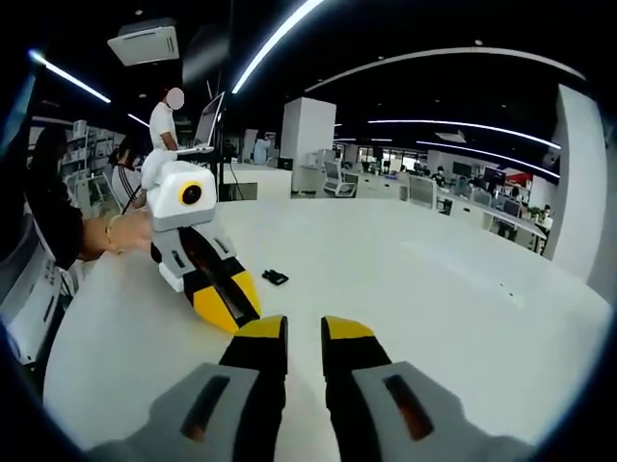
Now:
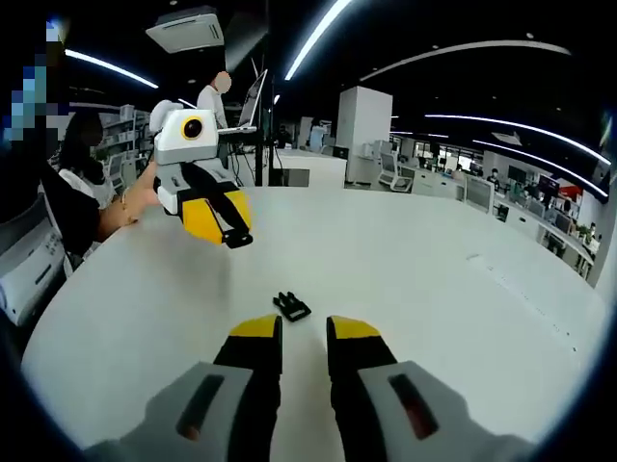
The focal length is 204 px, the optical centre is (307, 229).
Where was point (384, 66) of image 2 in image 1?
[329, 77]
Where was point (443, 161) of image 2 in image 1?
[387, 163]
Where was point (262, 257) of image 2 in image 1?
[244, 254]
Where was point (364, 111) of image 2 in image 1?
[308, 121]
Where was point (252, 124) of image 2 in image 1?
[209, 144]
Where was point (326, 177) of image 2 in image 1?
[273, 189]
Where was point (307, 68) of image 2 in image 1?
[254, 81]
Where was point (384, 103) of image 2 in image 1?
[327, 112]
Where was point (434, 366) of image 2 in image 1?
[378, 305]
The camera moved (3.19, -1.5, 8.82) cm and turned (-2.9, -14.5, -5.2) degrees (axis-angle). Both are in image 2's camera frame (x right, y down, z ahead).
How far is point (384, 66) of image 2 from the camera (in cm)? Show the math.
In image 1: (329, 77)
Lens distortion: too large to triangulate
Depth by eye ~ 272.8 cm
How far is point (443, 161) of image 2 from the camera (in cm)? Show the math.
In image 1: (387, 163)
Lens distortion: too large to triangulate
Depth by eye ~ 410.9 cm
